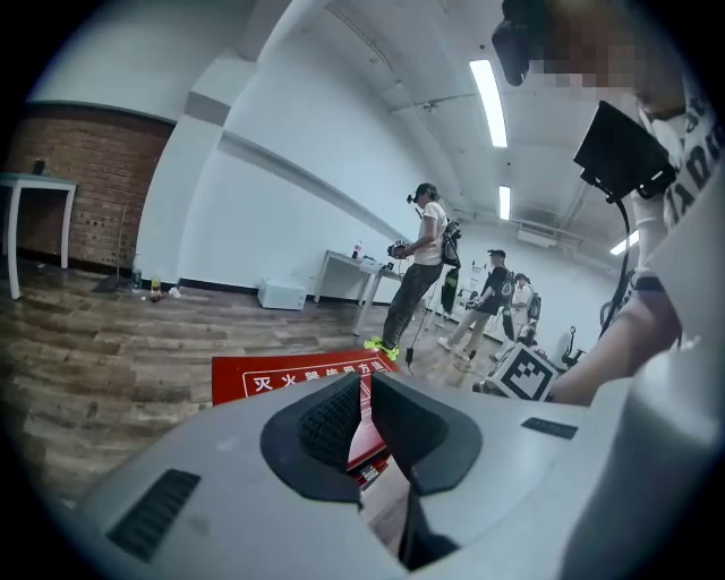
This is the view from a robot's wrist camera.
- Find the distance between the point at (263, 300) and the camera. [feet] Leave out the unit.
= 5.1
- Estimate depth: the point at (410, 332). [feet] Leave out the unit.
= 8.2
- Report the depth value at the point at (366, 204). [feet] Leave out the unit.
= 7.4
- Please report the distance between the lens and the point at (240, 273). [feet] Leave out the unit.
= 5.2
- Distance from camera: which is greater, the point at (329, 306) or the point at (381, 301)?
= point at (381, 301)
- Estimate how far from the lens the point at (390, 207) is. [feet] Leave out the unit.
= 8.5
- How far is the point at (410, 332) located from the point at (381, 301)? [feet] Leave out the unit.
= 3.7
